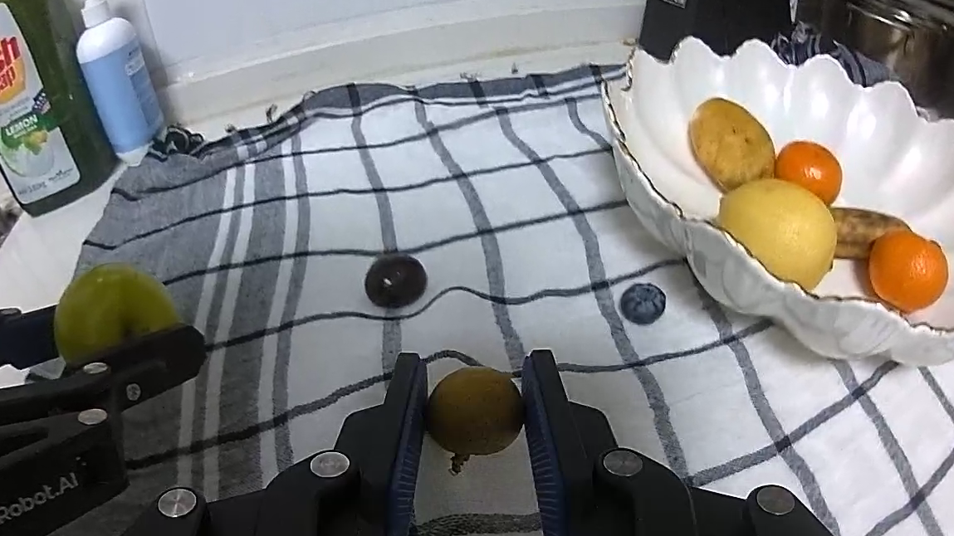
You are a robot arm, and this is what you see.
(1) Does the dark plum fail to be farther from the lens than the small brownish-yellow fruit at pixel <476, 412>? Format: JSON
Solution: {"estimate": "no"}
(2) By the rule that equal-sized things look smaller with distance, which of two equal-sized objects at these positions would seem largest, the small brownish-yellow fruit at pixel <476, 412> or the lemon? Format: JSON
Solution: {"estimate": "the small brownish-yellow fruit"}
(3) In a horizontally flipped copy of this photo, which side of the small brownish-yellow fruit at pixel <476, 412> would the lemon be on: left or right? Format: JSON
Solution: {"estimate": "left"}
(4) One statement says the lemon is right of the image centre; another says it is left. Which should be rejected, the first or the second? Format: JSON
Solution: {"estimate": "the second"}
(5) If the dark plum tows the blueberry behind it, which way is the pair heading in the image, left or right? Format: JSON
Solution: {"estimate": "left"}
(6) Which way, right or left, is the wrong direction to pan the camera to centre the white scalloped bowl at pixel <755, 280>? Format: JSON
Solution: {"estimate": "left"}
